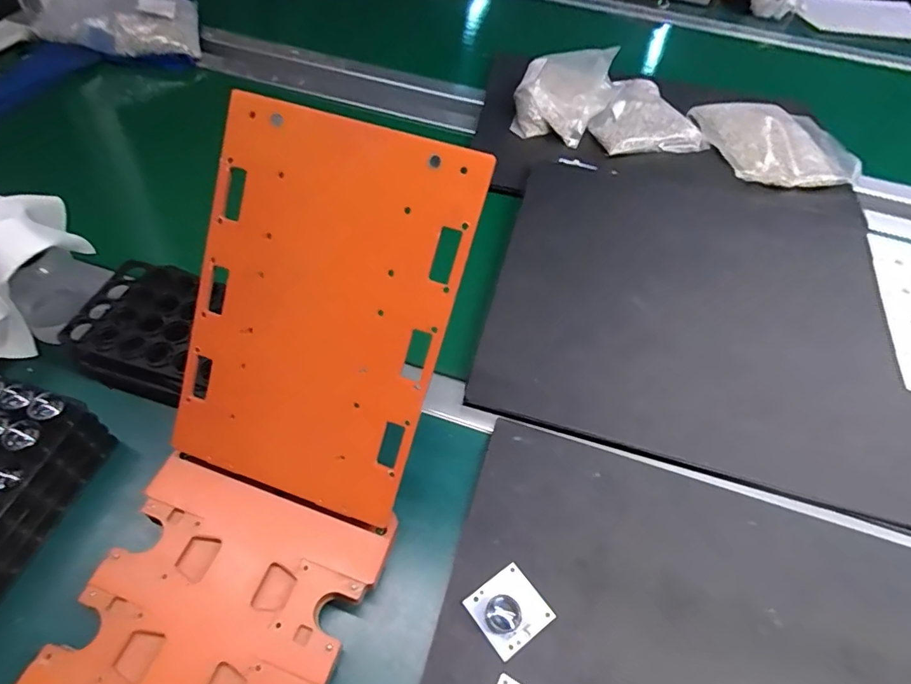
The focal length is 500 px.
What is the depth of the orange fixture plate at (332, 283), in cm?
31.2
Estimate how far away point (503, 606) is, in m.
0.325
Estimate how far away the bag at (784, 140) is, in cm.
66.1
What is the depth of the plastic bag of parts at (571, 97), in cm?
68.5
